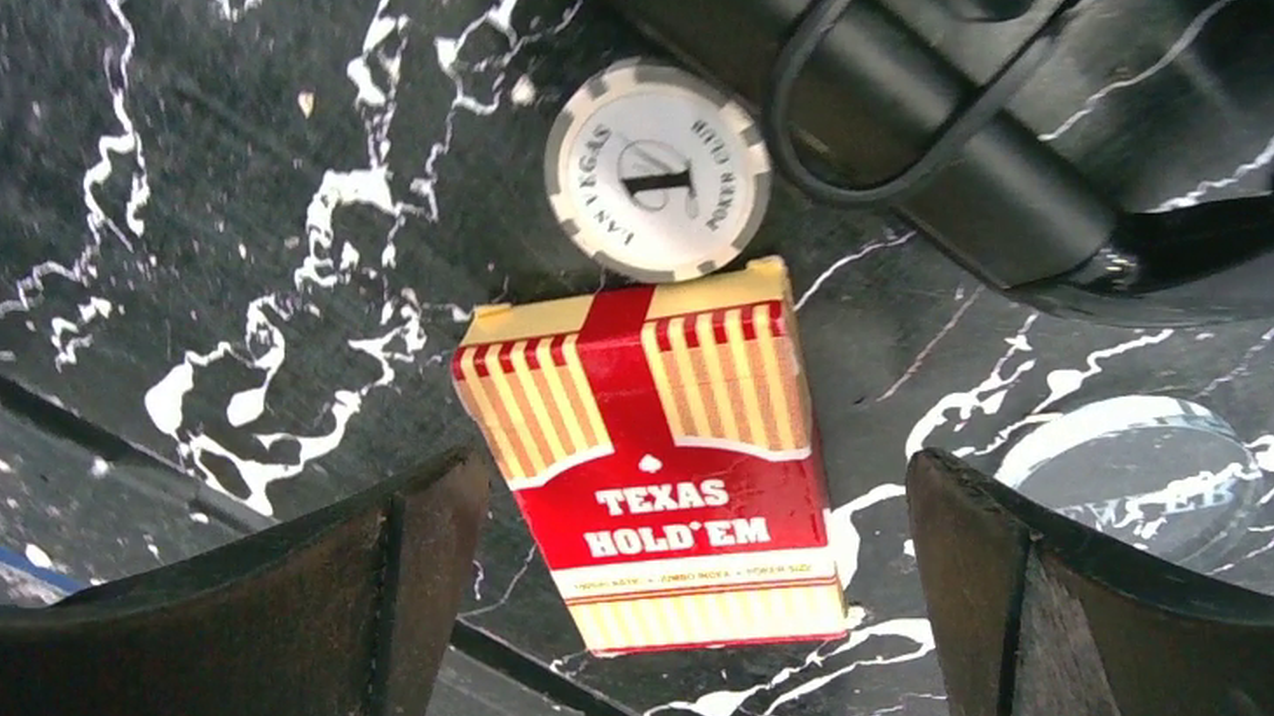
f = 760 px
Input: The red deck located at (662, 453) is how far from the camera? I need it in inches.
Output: approx. 6.0 in
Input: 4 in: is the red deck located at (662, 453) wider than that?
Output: nope
